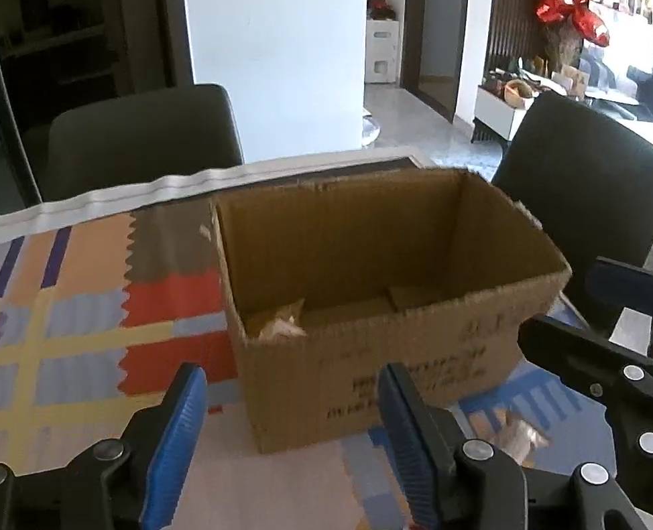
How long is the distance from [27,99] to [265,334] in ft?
11.50

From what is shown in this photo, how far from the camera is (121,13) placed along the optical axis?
3.883 feet

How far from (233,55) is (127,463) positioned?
138.0 cm

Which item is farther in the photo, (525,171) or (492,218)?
(525,171)

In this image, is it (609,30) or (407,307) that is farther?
(609,30)

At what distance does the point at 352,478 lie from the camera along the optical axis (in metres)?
0.29

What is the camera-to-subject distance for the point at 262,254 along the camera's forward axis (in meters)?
0.35

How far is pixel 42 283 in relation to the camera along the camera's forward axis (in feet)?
1.45

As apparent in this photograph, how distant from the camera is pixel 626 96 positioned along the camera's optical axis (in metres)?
2.74

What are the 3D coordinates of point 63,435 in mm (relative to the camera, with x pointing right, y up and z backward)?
(-236, -157, -295)

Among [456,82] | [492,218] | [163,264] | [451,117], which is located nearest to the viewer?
[492,218]

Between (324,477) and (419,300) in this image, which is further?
(419,300)

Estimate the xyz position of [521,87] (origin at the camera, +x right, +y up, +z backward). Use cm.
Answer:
(114.8, 102.0, -204.4)

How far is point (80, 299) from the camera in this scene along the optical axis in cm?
42.5

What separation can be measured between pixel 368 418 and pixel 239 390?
0.396 ft

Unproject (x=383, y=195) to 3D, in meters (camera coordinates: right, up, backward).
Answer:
(0.049, 0.059, -0.349)

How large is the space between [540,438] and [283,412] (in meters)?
0.22

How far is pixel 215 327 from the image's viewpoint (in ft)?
1.33

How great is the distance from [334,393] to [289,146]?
4.441ft

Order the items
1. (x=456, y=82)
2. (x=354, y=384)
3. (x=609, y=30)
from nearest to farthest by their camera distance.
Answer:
(x=354, y=384), (x=609, y=30), (x=456, y=82)

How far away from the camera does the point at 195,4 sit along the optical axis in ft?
3.47

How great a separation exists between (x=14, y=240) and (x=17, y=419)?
13.50 inches

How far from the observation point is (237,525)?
0.849 ft
